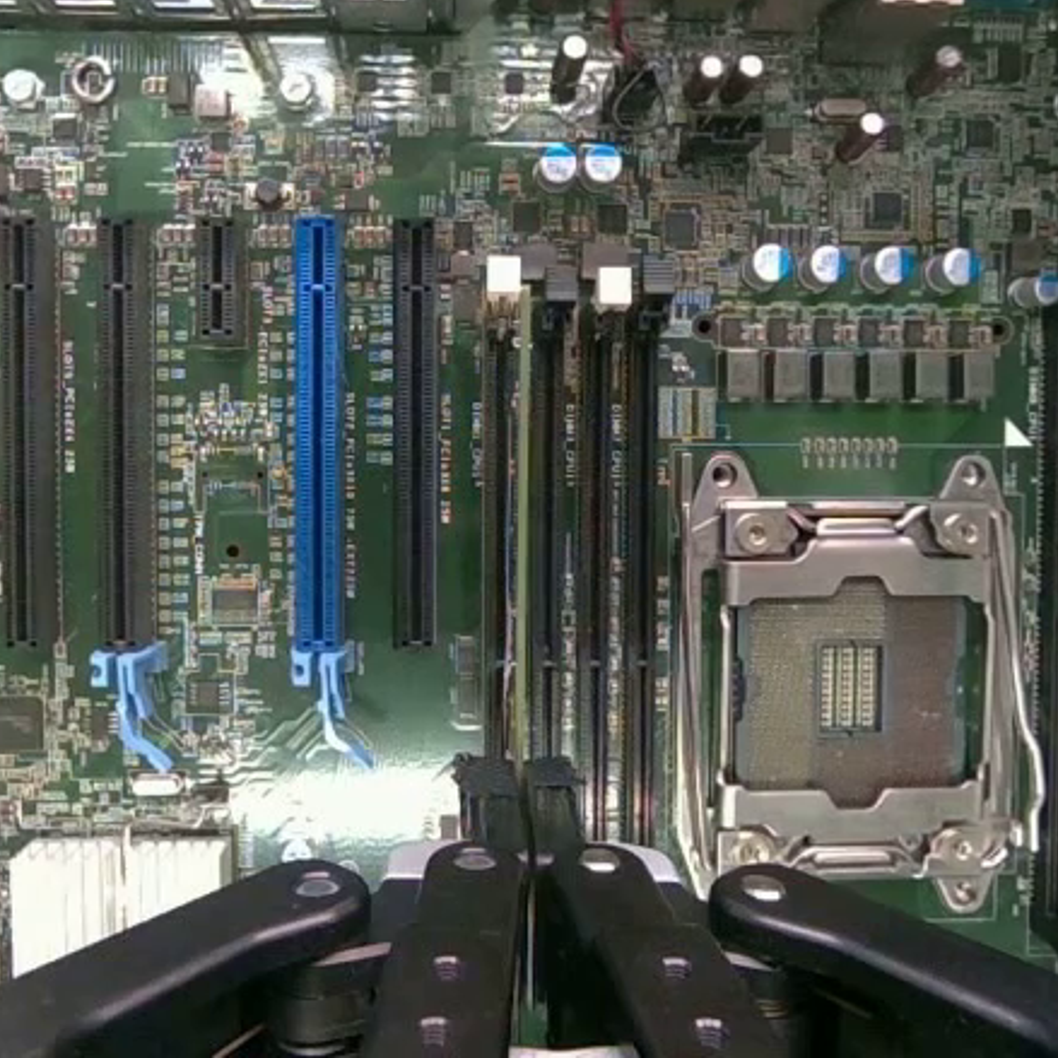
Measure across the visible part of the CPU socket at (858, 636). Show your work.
True size ≈ 8.3 cm
Opposite edges: (856, 874), (860, 499)
Size in the image = sqrt((860 - 856)^2 + (874 - 499)^2) = 375 px
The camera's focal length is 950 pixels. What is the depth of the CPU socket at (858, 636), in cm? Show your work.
Distance from the camera = focal length * true size / size in the image = 950 * 8.3 / 375 = 21.0 cm
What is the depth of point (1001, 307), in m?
0.212
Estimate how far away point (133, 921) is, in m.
0.199
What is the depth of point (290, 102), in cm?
20.5
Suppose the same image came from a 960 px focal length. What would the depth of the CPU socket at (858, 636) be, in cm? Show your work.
Distance from the camera = focal length * true size / size in the image = 960 * 8.3 / 375 = 21.2 cm
